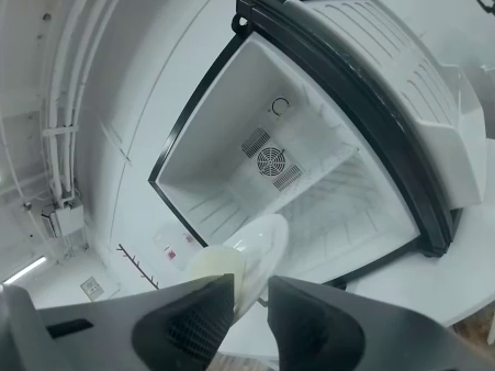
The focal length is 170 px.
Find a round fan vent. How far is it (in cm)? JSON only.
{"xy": [270, 159], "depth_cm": 45.9}
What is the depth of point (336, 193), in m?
0.429
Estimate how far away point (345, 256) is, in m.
0.298
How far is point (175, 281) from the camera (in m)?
1.800
